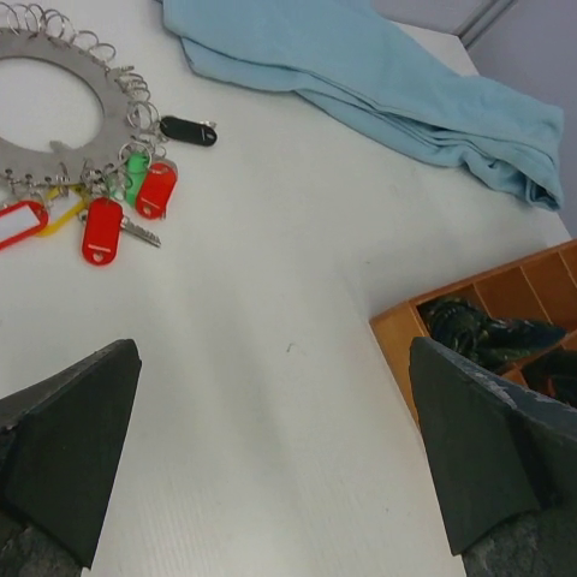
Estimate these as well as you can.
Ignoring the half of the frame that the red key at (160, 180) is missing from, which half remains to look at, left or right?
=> left
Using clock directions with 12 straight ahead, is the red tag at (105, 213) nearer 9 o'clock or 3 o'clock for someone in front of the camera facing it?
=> 3 o'clock
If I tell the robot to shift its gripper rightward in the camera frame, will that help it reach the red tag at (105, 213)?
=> no
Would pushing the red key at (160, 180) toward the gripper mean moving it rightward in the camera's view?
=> yes
